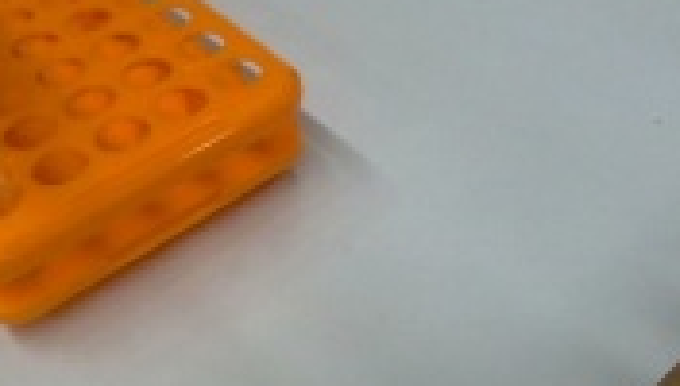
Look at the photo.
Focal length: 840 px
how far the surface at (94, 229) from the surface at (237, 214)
About 2.5in.
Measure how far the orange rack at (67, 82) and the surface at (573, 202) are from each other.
About 7.1in.
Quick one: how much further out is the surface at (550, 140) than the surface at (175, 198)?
About 1.7in.
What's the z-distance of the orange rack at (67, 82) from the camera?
About 11.2in.
